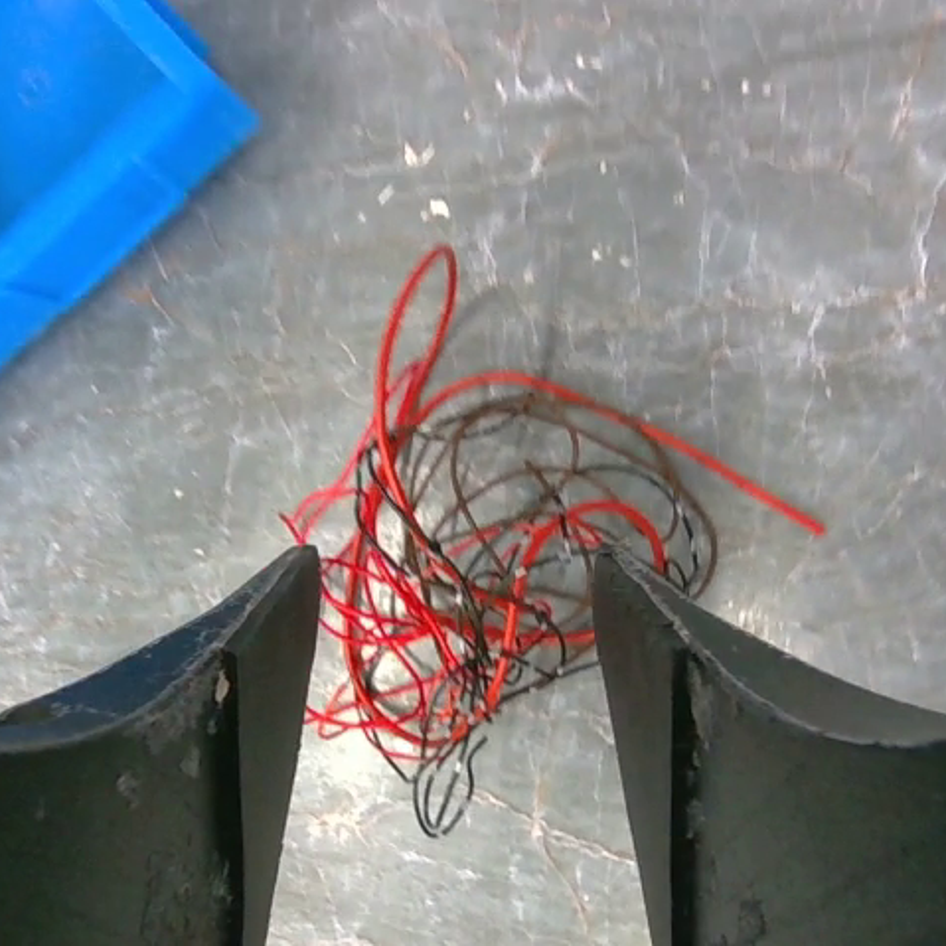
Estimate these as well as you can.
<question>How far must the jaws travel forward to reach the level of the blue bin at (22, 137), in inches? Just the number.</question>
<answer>10.2</answer>
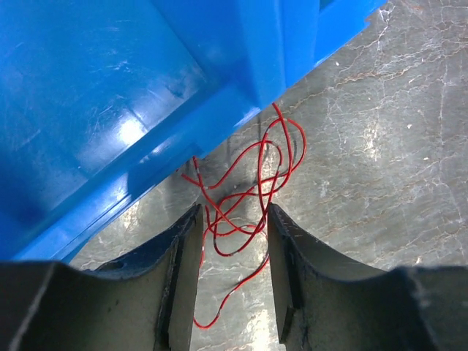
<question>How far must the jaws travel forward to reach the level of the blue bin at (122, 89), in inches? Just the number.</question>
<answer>1.8</answer>
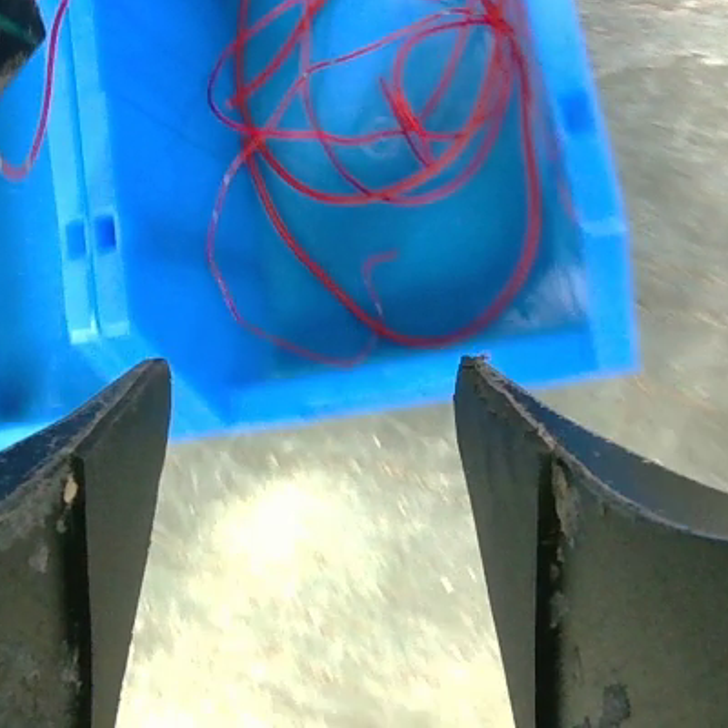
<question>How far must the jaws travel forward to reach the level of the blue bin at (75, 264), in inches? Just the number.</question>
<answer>2.6</answer>
